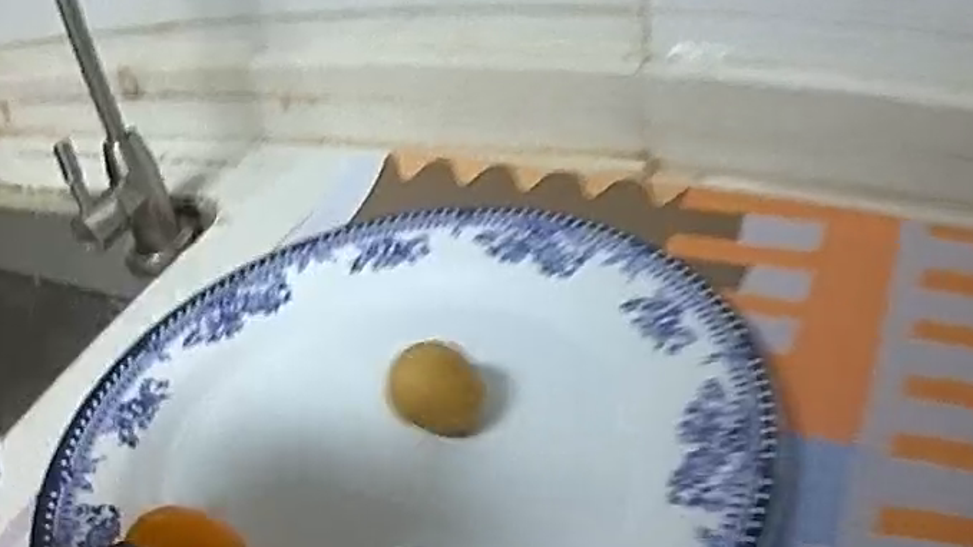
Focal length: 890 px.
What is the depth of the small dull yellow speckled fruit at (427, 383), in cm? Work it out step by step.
True size ≈ 2.8 cm
Endpoints: (390, 371), (483, 402)
Apparent size = √((483 − 390)² + (402 − 371)²) = 98 px
Distance from the camera = focal length × true size / apparent size = 890 × 2.8 / 98 = 25.4 cm
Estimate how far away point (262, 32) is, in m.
0.394
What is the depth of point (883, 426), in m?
0.238
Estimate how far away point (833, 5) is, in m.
0.301
